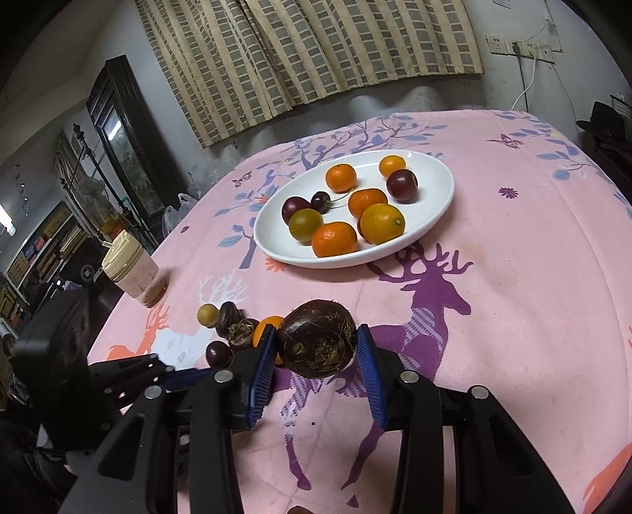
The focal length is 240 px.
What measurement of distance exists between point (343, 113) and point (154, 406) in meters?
1.14

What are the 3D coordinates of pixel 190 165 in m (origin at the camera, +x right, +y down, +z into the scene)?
(-0.854, -0.695, 1.371)

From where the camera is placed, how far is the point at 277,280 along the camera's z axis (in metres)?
0.26

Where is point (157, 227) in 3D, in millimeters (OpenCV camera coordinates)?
(-1239, -321, 1576)

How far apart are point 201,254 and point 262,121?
804 millimetres

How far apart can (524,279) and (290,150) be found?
1.962 ft

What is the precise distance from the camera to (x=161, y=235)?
5.242 ft

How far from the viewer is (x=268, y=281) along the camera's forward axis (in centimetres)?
26.7

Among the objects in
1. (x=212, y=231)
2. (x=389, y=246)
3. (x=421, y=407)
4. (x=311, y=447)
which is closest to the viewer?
(x=421, y=407)

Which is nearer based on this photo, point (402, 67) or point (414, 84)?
point (402, 67)

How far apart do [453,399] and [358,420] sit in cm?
8.8

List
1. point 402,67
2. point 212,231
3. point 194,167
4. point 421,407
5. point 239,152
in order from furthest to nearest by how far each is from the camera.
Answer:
point 194,167
point 239,152
point 402,67
point 212,231
point 421,407

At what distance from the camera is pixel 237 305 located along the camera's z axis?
26.0 centimetres

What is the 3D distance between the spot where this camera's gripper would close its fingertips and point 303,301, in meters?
0.10

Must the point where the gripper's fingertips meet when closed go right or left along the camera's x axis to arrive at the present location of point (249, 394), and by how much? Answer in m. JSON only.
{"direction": "left", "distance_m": 0.024}

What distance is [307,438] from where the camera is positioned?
0.14m

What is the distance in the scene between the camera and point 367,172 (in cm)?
34.9

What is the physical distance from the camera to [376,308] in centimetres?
19.3

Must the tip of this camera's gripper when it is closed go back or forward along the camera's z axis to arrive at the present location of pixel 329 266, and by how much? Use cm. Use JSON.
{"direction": "forward", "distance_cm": 8.6}

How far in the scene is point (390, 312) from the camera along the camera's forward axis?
18.5cm

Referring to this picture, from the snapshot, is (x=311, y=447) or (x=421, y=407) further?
(x=311, y=447)

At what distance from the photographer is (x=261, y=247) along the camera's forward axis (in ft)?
0.85

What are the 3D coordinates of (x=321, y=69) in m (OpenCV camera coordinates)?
(0.016, -0.753, 0.689)

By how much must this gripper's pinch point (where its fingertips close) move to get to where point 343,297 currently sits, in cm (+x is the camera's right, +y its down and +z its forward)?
(2.1, -1.1, 8.5)

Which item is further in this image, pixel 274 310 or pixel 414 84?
pixel 414 84

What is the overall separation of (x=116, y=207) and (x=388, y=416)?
2545 mm

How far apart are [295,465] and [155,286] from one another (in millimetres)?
352
